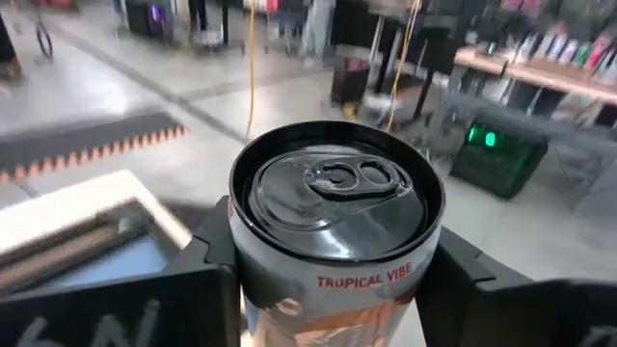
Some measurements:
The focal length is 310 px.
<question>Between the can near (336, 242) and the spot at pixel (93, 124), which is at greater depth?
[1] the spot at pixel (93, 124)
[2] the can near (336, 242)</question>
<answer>[1] the spot at pixel (93, 124)</answer>
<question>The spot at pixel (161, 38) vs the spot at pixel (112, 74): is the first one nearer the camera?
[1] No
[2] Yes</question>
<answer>[1] No</answer>
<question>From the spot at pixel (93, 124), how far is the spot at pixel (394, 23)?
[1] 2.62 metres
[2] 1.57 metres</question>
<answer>[1] 2.62 metres</answer>
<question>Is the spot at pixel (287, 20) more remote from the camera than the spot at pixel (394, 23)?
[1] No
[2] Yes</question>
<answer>[2] Yes</answer>
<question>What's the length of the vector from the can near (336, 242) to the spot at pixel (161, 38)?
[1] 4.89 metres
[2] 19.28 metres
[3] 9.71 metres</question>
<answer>[1] 4.89 metres</answer>
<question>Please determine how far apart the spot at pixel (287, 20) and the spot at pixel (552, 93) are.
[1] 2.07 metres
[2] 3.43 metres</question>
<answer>[2] 3.43 metres</answer>
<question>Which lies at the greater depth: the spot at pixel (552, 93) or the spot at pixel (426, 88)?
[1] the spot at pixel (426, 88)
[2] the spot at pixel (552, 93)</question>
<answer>[1] the spot at pixel (426, 88)</answer>
